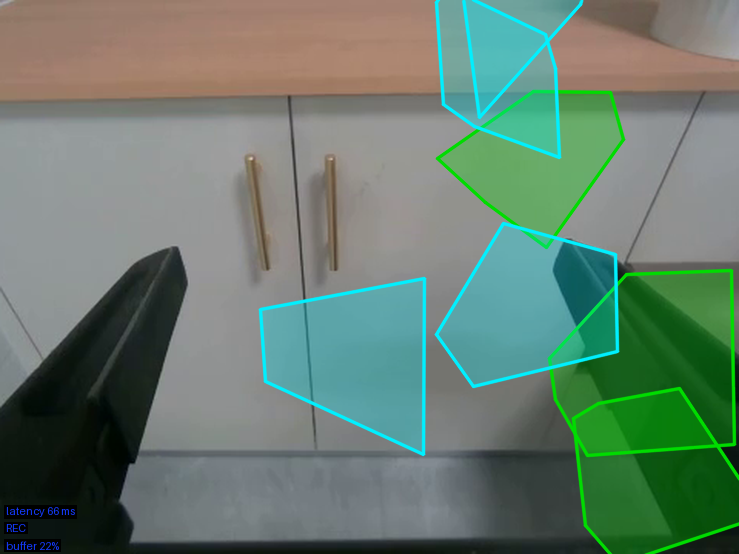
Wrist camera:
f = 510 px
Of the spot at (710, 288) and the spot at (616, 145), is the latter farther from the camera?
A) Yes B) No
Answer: B) No
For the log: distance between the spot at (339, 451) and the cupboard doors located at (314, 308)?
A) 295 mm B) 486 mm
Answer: B) 486 mm
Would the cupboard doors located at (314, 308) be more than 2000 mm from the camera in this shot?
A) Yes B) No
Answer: B) No
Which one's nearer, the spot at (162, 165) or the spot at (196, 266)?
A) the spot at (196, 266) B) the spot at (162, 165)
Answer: B) the spot at (162, 165)
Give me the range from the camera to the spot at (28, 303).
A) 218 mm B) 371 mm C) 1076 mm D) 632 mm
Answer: D) 632 mm
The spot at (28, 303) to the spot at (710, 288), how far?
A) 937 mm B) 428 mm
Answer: A) 937 mm
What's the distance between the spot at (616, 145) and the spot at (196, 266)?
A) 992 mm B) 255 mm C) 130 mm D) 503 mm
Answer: D) 503 mm
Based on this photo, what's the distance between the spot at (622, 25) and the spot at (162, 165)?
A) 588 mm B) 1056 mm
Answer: A) 588 mm
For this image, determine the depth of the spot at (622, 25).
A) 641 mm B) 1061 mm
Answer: A) 641 mm
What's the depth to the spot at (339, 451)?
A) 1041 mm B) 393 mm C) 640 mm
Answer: A) 1041 mm
